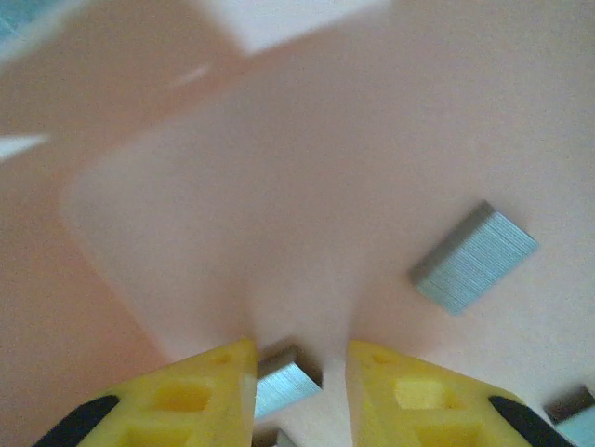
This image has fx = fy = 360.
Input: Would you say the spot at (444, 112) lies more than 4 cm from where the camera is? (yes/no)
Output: yes
